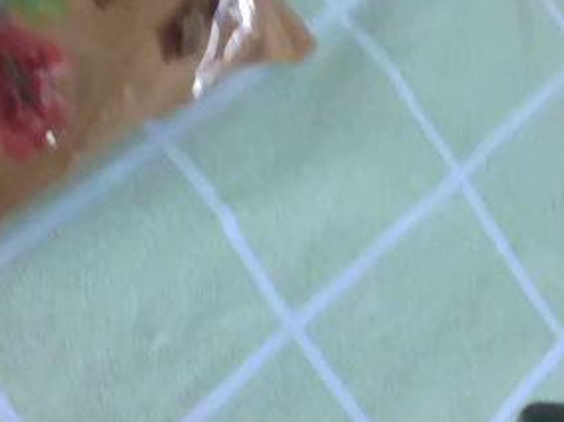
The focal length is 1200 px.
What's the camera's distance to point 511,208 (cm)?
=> 25.5cm
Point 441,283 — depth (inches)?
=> 9.5in
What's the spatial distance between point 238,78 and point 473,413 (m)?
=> 0.080m
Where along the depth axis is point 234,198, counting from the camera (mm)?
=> 219mm
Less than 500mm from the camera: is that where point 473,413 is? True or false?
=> True
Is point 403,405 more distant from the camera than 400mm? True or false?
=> False
